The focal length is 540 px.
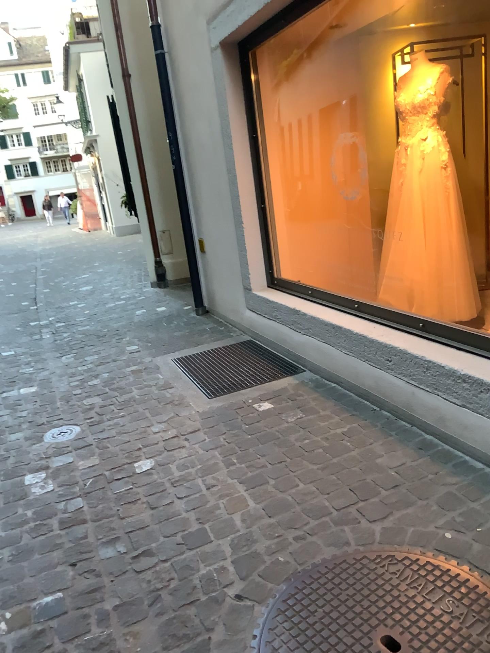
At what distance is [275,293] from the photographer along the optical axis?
12.0ft

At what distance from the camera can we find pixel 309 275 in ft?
13.4

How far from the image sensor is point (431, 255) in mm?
3525

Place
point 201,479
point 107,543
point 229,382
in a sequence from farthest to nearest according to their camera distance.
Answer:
point 229,382, point 201,479, point 107,543

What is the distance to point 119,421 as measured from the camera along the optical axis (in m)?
3.02

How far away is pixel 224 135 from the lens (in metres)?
3.90

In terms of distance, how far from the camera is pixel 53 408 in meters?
3.32

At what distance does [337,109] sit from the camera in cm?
386

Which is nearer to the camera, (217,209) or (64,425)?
(64,425)

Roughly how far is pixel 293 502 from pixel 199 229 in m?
3.16

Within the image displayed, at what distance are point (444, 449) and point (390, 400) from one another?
0.43 m

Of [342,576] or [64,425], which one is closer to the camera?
[342,576]

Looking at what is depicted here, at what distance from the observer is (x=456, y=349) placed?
7.38ft

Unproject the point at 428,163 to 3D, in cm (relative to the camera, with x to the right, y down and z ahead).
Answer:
(117, -99, 343)

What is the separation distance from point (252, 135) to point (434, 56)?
48.7 inches

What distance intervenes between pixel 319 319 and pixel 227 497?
1.30 metres

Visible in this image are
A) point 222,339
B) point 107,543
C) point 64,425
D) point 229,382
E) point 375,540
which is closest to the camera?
point 375,540

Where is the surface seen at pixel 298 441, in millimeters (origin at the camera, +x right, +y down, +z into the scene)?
(253, 564, 2508)

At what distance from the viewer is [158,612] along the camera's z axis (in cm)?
161

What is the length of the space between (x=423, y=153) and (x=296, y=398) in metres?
1.76

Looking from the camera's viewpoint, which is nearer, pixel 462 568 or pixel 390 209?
pixel 462 568

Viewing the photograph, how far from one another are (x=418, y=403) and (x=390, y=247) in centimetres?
152

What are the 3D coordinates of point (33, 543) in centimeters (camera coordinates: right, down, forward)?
(-78, 83, 201)
